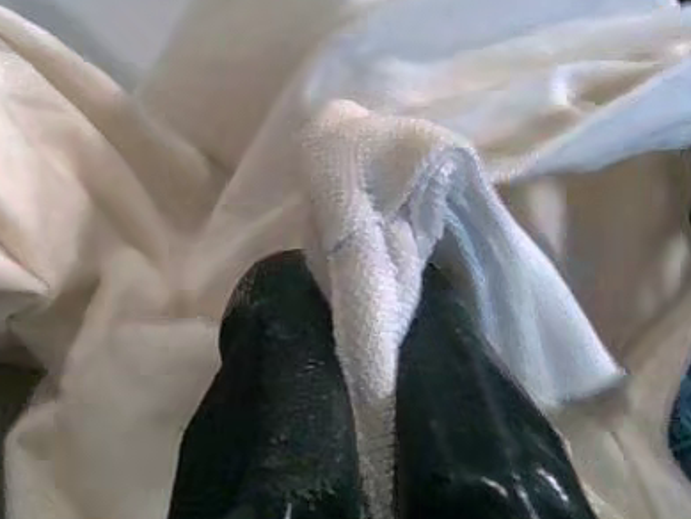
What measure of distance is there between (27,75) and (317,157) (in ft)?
0.436

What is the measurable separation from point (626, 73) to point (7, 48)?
0.482ft

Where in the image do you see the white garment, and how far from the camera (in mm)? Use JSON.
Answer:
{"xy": [459, 39], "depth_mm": 153}

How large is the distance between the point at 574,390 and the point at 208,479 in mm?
71

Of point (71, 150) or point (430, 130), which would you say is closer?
point (430, 130)

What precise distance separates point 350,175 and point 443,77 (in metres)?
0.080

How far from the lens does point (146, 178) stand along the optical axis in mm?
185

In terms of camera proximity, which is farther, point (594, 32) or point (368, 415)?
point (594, 32)

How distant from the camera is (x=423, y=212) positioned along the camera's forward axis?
0.079m

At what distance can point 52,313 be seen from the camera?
15.8cm

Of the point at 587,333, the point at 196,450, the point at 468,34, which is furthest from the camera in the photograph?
the point at 468,34

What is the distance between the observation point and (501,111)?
0.134m

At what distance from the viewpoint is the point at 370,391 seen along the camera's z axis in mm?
68

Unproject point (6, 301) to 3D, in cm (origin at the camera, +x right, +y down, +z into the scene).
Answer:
(-7.0, 0.9, 14.5)

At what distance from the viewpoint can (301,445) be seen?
6.1cm

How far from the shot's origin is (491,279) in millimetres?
92

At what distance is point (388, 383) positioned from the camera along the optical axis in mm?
69

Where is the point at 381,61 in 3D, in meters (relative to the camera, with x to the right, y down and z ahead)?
(0.007, -0.041, 0.151)
